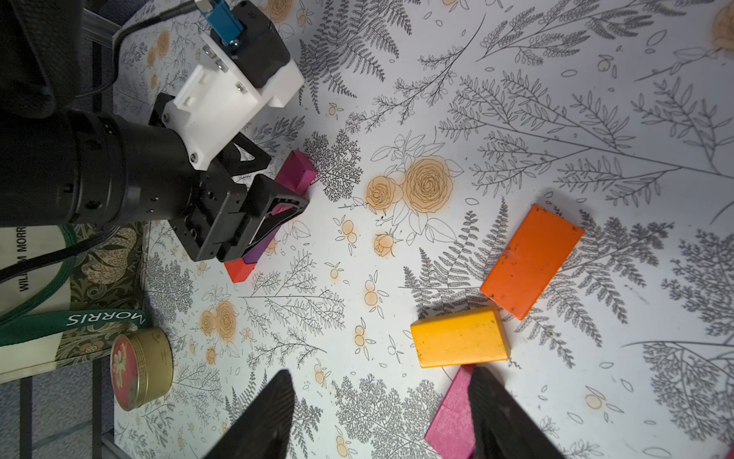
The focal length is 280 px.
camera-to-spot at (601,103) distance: 6.1 in
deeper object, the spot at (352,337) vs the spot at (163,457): the spot at (163,457)
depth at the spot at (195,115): 7.4 in
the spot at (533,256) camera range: 6.4 in
